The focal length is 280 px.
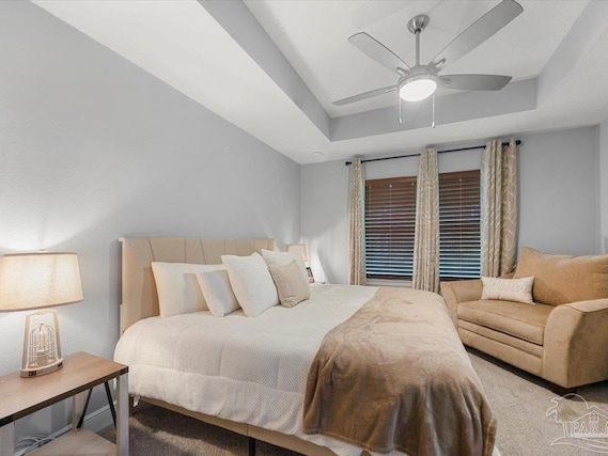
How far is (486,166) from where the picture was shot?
11.8 ft

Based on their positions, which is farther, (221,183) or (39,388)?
(221,183)

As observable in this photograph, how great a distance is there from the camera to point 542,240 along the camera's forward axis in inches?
135

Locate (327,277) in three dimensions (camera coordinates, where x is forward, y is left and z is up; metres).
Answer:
(4.60, -0.39, -0.82)

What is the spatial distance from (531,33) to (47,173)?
3.57 m

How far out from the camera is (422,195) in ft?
12.9

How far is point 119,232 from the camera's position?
77.5 inches

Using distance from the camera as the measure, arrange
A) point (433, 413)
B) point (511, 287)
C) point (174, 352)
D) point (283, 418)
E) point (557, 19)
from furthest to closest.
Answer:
point (511, 287) > point (557, 19) > point (174, 352) > point (283, 418) > point (433, 413)

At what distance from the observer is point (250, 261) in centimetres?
225

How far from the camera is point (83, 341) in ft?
5.70

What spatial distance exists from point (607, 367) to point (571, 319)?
1.72 feet

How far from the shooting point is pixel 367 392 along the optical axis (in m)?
1.16

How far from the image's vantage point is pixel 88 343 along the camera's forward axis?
1.76 meters

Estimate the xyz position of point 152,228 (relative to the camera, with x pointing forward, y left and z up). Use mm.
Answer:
(2221, 1211, 0)

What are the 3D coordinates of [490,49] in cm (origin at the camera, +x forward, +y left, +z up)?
(239, -163, 155)

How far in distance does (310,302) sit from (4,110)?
2.23 metres

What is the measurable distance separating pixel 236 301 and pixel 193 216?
0.99m

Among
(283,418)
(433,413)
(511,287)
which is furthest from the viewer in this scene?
(511,287)

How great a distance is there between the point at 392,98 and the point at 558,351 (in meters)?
2.87

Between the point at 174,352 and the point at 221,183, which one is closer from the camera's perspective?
the point at 174,352

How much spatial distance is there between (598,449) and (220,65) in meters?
3.46

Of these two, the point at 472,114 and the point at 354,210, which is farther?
the point at 354,210

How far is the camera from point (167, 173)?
2361 mm
